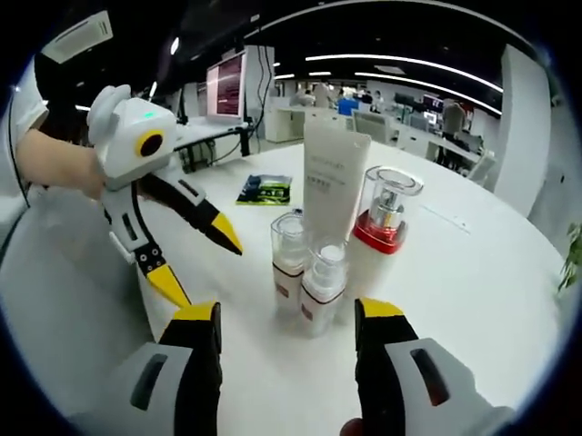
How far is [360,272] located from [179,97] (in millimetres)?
1630

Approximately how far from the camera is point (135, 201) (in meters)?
0.14

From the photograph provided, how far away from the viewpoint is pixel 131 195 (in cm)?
13.2

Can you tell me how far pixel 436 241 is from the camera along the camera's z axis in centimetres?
29.8

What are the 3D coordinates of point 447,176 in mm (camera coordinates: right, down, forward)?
(711, -188, 621)

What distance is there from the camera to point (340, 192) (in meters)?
0.14

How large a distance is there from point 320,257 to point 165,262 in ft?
0.41

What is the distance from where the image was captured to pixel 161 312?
0.19m

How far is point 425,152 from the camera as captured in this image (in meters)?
1.71

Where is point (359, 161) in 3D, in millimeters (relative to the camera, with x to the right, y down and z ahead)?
(50, -40, 124)

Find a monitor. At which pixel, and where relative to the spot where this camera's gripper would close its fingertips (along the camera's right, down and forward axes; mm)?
(227, 84), offset (-214, -513, 386)

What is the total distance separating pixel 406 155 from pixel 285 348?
98.4cm

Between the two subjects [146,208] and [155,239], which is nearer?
[155,239]

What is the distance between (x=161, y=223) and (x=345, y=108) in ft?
9.31

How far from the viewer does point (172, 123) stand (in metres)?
0.13

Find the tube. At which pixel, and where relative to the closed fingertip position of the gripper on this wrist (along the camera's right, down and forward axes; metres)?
(335, 182), offset (0.025, -0.084, 0.015)

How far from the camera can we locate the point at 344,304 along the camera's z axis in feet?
0.57

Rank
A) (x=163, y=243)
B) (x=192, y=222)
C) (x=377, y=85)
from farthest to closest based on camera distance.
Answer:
1. (x=377, y=85)
2. (x=163, y=243)
3. (x=192, y=222)

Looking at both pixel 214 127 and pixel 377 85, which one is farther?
pixel 377 85
